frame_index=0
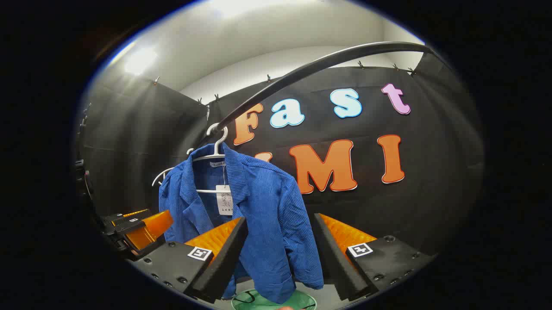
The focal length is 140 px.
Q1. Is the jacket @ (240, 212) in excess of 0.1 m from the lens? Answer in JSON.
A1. {"value": true}

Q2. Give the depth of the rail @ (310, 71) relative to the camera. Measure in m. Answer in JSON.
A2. {"value_m": 0.144}

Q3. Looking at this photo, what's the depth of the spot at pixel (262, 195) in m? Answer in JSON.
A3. {"value_m": 0.306}

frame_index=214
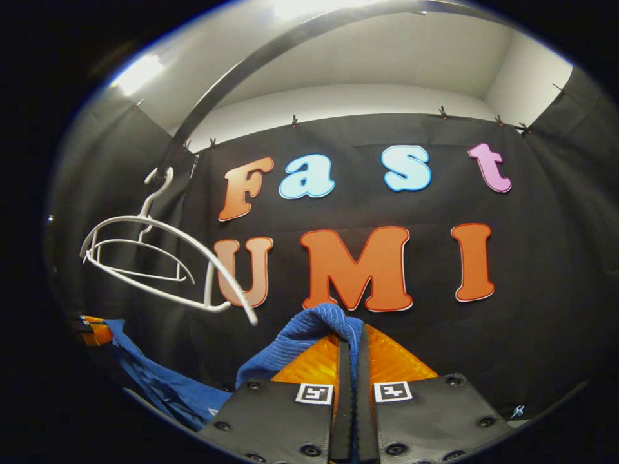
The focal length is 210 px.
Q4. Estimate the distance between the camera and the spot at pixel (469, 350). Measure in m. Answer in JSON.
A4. {"value_m": 0.412}

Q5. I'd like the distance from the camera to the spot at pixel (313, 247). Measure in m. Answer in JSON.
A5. {"value_m": 0.732}

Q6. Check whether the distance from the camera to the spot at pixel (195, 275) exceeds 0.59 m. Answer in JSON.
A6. {"value": true}

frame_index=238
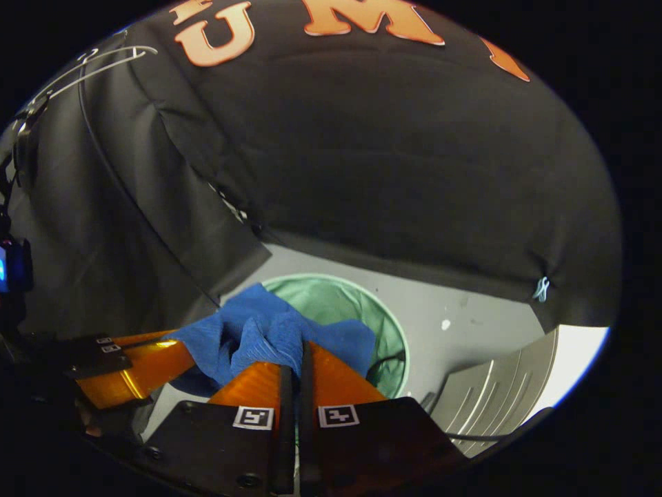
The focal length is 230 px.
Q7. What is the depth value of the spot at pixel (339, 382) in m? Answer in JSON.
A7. {"value_m": 0.090}

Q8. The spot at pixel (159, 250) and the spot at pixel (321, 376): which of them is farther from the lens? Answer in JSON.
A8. {"value": "spot at pixel (159, 250)"}

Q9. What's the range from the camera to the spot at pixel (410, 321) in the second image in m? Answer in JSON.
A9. {"value_m": 0.531}

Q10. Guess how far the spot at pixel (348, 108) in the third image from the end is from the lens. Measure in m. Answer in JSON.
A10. {"value_m": 0.731}

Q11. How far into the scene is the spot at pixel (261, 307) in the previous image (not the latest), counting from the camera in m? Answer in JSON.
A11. {"value_m": 0.733}

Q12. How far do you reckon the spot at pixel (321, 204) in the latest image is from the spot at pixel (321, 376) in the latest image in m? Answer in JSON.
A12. {"value_m": 0.749}

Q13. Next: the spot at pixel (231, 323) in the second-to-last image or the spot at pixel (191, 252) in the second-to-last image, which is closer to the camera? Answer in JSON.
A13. {"value": "spot at pixel (231, 323) in the second-to-last image"}

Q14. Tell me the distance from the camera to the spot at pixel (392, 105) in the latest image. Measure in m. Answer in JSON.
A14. {"value_m": 0.453}

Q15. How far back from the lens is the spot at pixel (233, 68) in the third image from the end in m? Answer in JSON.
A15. {"value_m": 1.594}

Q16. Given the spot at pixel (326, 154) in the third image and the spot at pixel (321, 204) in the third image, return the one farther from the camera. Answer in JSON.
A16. {"value": "spot at pixel (321, 204) in the third image"}

